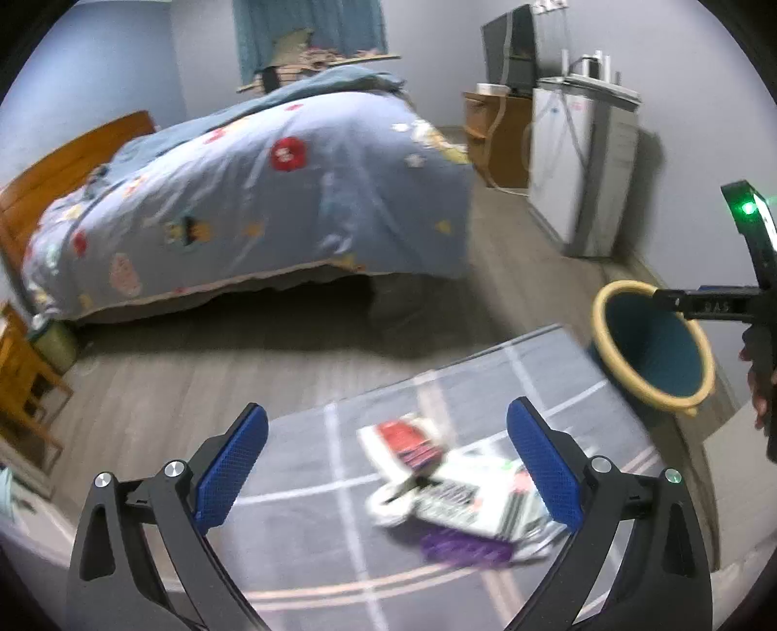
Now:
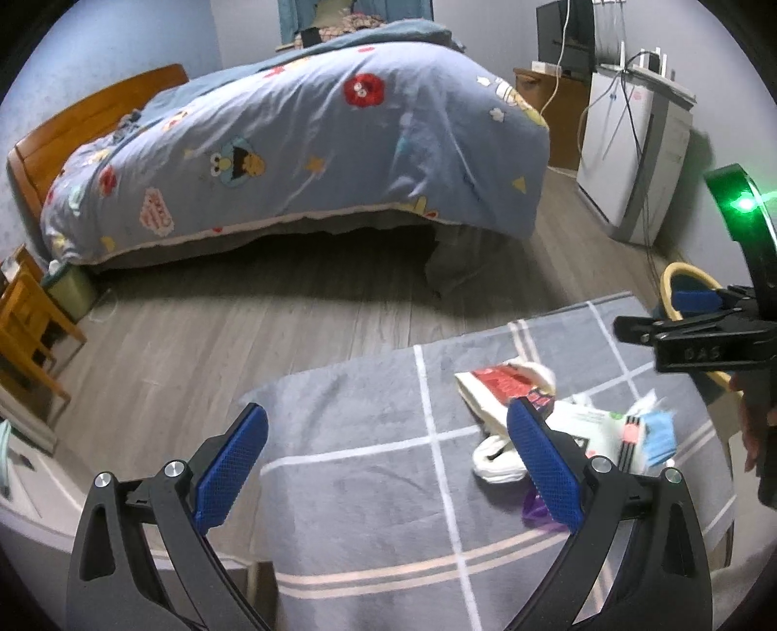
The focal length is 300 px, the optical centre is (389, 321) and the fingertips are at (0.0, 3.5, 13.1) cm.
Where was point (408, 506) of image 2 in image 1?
[321, 540]
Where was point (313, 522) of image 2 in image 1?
[251, 550]
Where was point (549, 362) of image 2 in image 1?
[454, 411]
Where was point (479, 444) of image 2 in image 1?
[376, 490]
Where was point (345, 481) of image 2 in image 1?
[273, 518]
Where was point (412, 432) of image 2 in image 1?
[324, 479]
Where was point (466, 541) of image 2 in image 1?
[372, 571]
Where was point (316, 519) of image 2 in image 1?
[253, 548]
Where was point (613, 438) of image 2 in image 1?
[502, 486]
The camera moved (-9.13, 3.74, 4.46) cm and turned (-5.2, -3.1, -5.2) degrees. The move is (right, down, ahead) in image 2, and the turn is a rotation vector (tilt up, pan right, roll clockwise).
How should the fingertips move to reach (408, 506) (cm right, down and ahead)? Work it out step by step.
Same point in image 1: (321, 540)
Lens distortion: too large to triangulate
Depth by eye ≈ 22.2 cm
Right of the camera ≈ 1.7 cm
Down from the camera ≈ 16.0 cm
From the fingertips = (right, down, depth) − fingertips = (1.7, 16.0, 22.2) − (0.0, 3.5, 13.1) = (1.7, 12.5, 9.1) cm
Would closing now pinch that exact spot? no
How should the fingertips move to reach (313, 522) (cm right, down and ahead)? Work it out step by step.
Same point in image 1: (251, 550)
Lens distortion: too large to triangulate
Depth by eye ≈ 21.3 cm
Right of the camera ≈ -6.6 cm
Down from the camera ≈ 17.6 cm
From the fingertips = (right, down, depth) − fingertips = (-6.6, 17.6, 21.3) − (0.0, 3.5, 13.1) = (-6.6, 14.1, 8.2) cm
Would closing now pinch that exact spot? no
